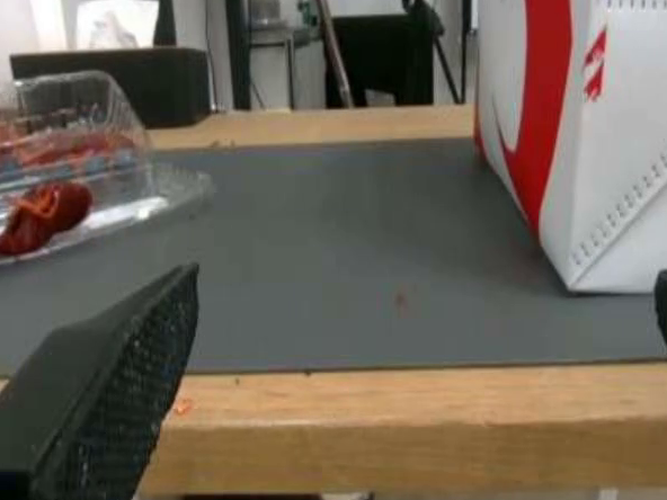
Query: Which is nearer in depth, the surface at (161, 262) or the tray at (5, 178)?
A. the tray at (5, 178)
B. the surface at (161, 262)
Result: B
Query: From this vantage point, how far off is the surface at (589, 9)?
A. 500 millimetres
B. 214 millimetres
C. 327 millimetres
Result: B
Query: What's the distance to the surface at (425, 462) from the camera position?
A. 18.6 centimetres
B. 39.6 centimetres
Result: A
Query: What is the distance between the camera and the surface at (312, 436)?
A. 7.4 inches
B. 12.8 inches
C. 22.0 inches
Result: A
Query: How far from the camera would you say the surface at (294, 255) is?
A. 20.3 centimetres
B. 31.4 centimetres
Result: B
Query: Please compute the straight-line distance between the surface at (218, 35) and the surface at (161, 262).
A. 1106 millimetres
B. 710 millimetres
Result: A
